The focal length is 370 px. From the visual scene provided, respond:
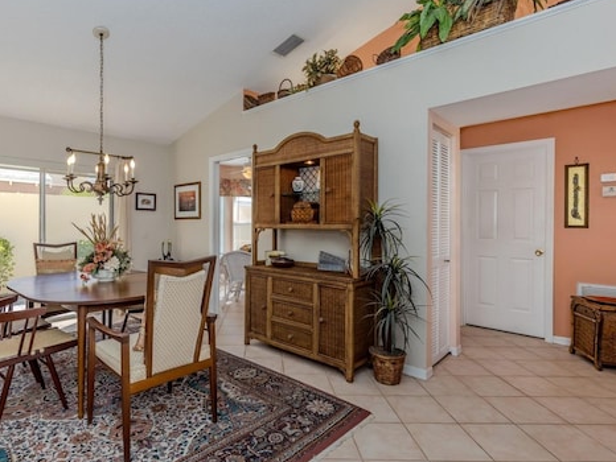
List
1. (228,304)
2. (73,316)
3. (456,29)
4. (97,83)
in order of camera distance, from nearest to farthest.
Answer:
(456,29) < (97,83) < (73,316) < (228,304)

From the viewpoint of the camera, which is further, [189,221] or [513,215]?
[189,221]

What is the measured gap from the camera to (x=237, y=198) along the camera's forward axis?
7.04 metres

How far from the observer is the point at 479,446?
2.08 meters

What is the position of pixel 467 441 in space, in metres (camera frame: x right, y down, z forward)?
(0.89, 1.20, 2.13)

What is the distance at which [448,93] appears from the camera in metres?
2.98

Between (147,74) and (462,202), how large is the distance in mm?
3813

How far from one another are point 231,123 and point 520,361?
3978 mm

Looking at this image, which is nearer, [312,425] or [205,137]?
[312,425]

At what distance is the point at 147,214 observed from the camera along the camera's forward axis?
5349 millimetres

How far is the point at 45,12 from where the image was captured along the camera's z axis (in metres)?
2.81

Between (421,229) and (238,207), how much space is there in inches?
181

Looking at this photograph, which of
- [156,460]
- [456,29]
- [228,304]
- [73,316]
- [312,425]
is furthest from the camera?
[228,304]

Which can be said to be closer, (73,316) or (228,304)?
(73,316)

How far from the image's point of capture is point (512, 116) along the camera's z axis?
3.28 metres

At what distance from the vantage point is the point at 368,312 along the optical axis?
10.2 feet

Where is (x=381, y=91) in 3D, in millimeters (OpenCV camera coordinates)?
(601, -1169, 3371)

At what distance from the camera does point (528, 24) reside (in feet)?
8.68

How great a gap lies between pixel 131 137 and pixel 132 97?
3.72ft

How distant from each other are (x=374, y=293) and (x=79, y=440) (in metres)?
2.30

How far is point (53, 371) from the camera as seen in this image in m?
2.22

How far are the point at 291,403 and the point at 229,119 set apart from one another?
11.6ft

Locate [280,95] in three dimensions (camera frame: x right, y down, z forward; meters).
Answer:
(-0.31, -1.44, 4.14)
